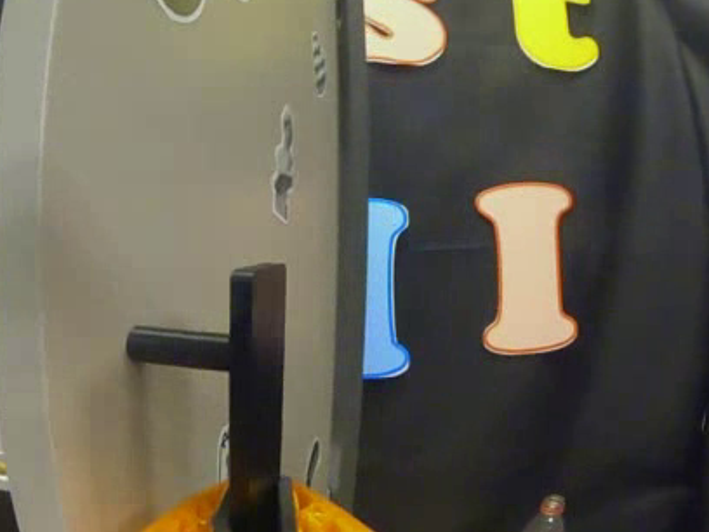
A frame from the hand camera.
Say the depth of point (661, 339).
905 millimetres
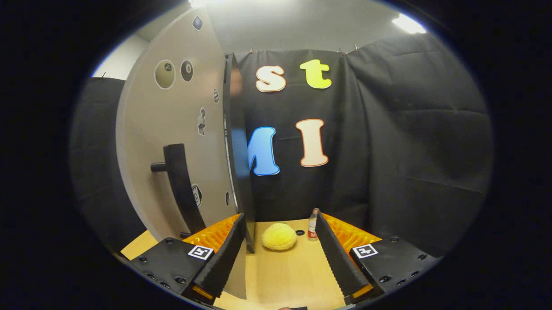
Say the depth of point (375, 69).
587 millimetres
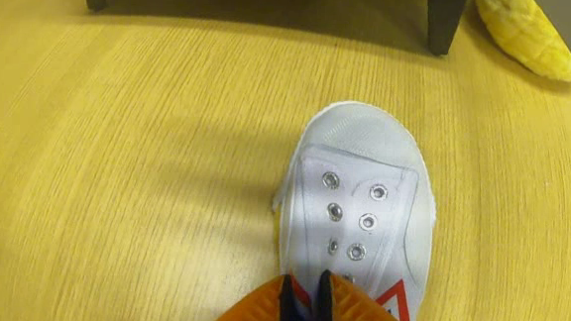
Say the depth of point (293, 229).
146 millimetres
